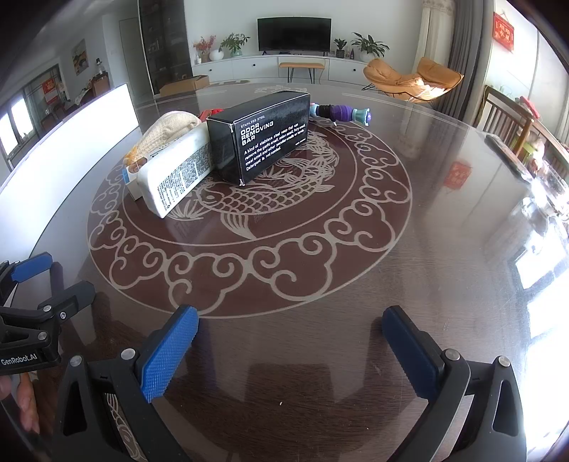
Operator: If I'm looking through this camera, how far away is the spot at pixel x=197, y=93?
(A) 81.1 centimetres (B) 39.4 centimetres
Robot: (B)
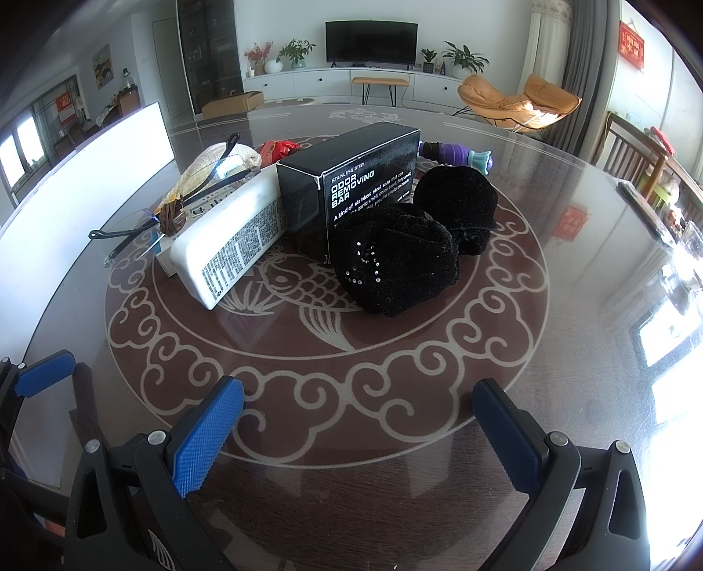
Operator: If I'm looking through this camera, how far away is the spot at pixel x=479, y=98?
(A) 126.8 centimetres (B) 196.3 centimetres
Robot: (A)
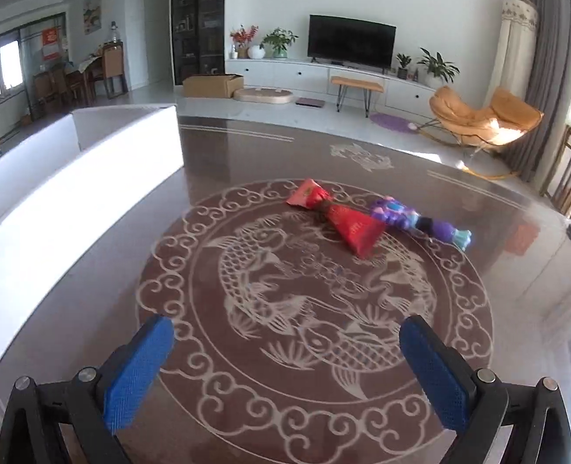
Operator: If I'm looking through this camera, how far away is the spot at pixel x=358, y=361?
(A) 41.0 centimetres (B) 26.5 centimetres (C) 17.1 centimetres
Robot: (C)
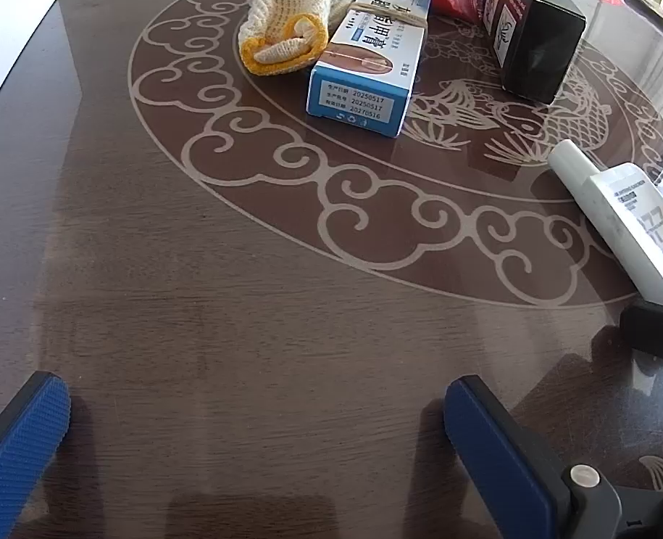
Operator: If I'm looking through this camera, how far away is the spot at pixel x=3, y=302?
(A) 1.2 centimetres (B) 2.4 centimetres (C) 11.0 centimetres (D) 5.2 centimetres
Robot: (C)
